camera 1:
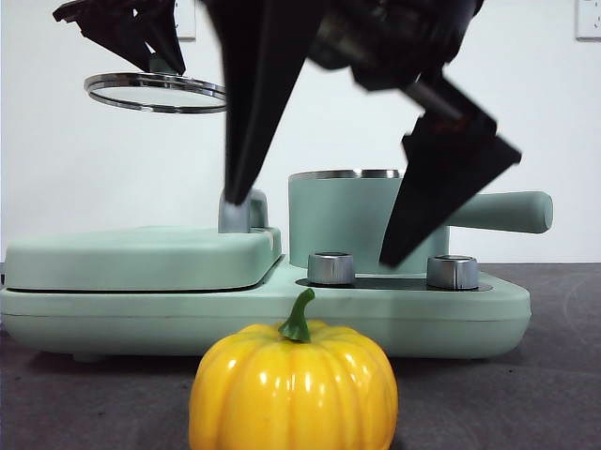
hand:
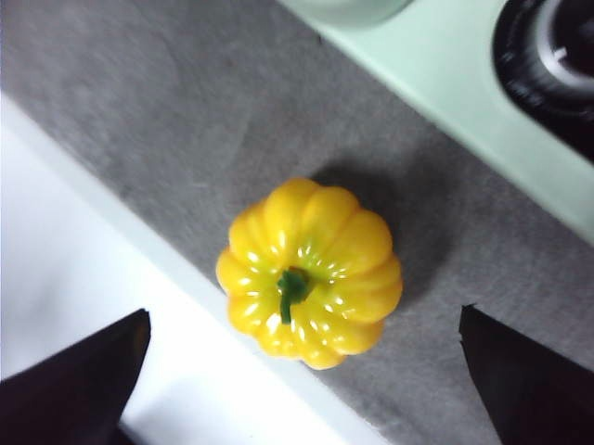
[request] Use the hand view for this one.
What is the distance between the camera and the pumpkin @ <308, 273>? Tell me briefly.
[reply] 17.0 cm or so.
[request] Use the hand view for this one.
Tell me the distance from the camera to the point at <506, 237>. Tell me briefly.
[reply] It's about 19.2 cm away.
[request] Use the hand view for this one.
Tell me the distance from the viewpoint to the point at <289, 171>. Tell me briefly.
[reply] Somewhere near 21.9 cm.
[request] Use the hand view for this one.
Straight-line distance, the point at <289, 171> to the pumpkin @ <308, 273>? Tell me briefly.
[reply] Around 6.9 cm, point to point.
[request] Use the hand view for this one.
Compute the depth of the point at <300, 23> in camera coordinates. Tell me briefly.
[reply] It's roughly 20.5 cm from the lens.
